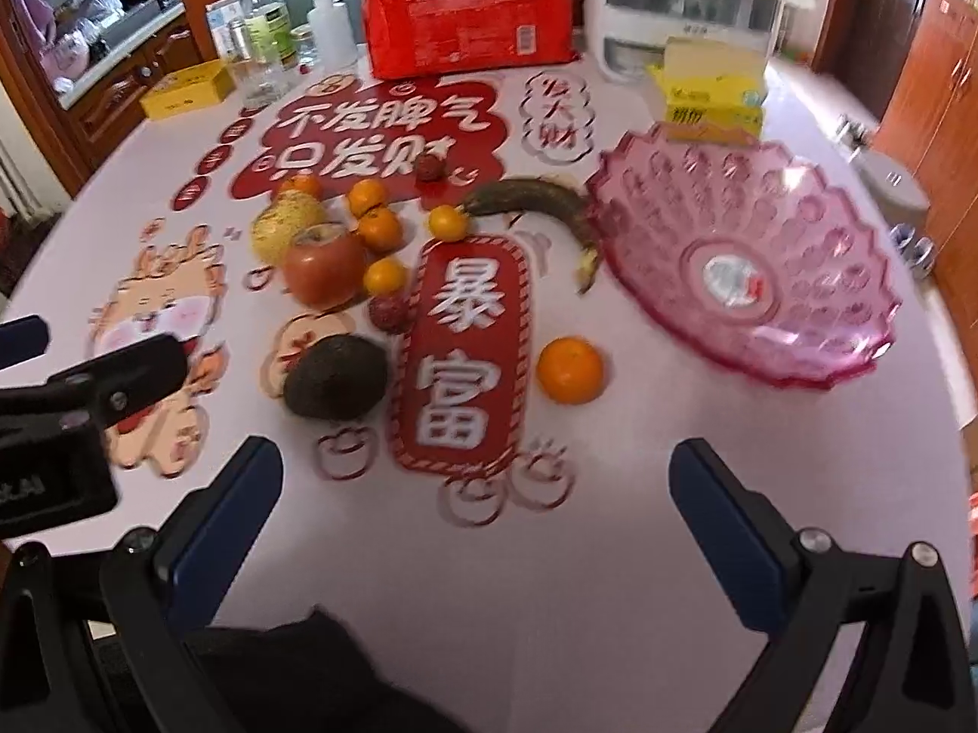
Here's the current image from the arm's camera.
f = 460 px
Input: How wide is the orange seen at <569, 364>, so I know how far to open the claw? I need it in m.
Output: Probably around 0.044 metres.
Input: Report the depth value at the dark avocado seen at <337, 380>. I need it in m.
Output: It's about 0.281 metres away.
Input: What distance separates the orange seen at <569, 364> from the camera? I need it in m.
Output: Looks like 0.287 metres.
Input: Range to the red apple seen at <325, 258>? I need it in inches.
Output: The camera is 13.1 inches from the red apple seen at <325, 258>.
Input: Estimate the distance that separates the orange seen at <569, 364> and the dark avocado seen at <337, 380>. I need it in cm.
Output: Around 14.7 centimetres.
